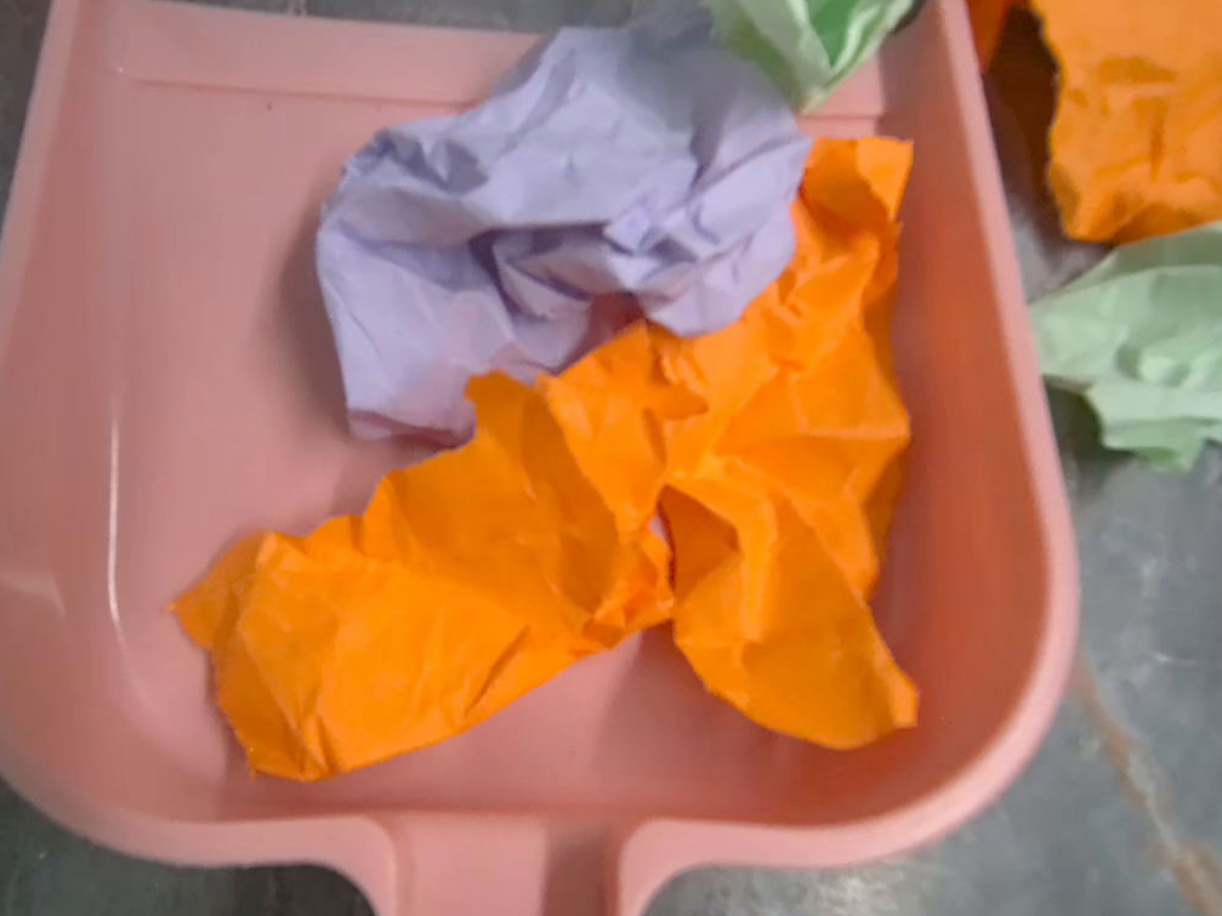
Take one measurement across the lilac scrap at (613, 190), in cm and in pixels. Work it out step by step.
True span ~ 7.0 cm
Edge pixels: (328, 312), (792, 114)
Apparent span = sqrt((792 - 328)**2 + (312 - 114)**2) = 504 px
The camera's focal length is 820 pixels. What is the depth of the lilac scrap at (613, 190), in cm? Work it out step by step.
Distance = focal length * true span / apparent span = 820 * 7.0 / 504 = 11.4 cm
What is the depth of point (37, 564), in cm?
10.9
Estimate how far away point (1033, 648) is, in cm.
9.7
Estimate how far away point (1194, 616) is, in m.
0.135
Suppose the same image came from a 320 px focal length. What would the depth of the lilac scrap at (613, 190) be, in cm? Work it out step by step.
Distance = focal length * true span / apparent span = 320 * 7.0 / 504 = 4.4 cm
